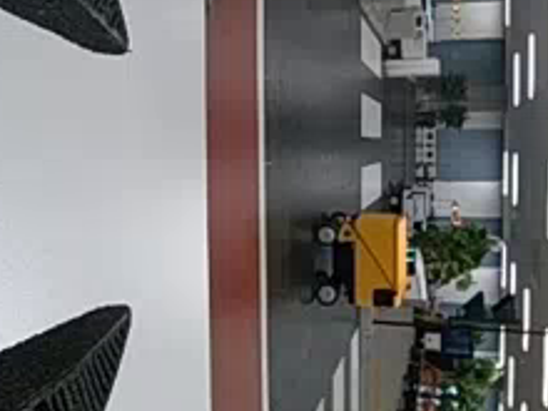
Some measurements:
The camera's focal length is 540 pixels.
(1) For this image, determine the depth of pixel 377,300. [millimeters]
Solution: ~4356 mm.
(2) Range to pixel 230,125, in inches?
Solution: ~111.0 in.
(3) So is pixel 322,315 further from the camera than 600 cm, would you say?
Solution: No.
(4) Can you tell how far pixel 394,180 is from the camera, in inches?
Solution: ~398.0 in.
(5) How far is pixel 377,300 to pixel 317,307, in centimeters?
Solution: ~57.7 cm.
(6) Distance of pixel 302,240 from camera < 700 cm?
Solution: Yes.
